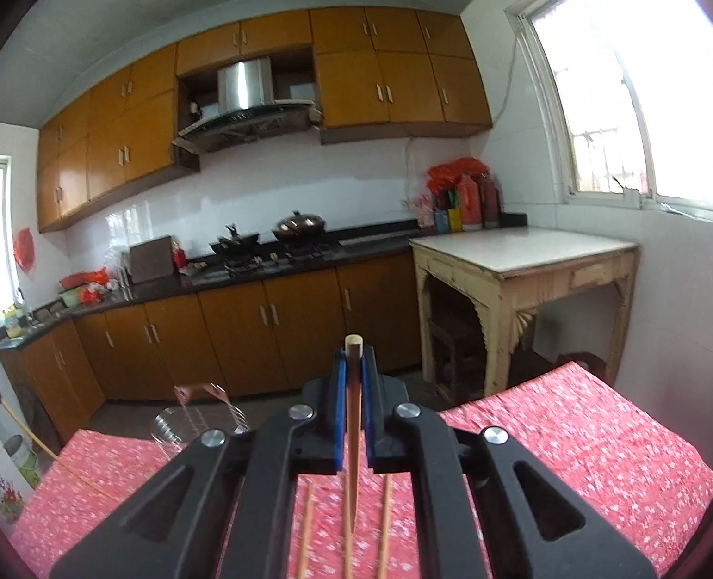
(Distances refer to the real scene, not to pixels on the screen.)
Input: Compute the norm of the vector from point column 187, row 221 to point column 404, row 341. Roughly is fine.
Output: 1.6 metres.
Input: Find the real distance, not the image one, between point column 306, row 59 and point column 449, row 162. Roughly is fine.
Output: 1.2 metres.
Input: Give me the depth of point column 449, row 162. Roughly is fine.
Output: 1.8 metres.
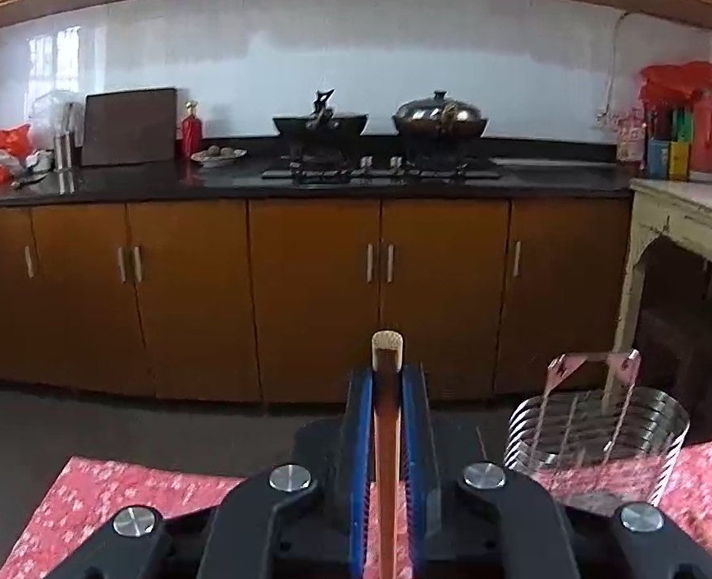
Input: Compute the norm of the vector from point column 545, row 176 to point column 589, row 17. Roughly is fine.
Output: 0.8 metres.
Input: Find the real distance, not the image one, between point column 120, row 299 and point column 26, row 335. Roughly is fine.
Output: 0.4 metres.
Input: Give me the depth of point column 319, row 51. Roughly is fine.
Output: 1.7 metres.
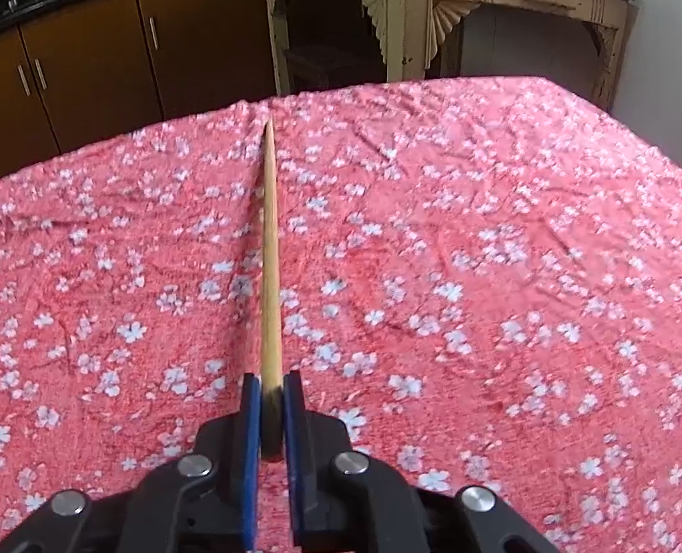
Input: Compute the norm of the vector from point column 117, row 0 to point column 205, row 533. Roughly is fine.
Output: 1.3 metres.
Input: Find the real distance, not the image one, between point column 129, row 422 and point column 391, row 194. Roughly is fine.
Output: 0.2 metres.
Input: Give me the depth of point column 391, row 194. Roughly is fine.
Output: 0.2 metres.
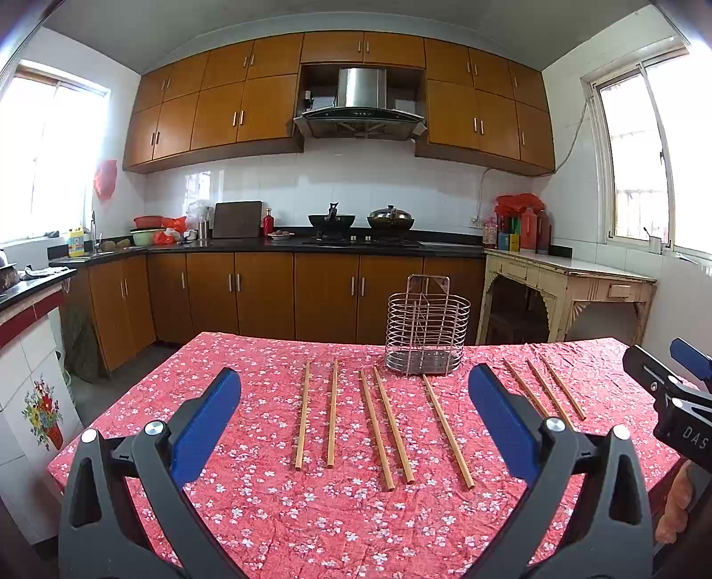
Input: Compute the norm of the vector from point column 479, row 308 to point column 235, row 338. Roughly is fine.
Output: 1.5 metres.
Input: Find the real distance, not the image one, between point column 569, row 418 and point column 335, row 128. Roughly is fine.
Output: 1.9 metres.
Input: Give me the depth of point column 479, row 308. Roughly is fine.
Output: 1.6 metres.
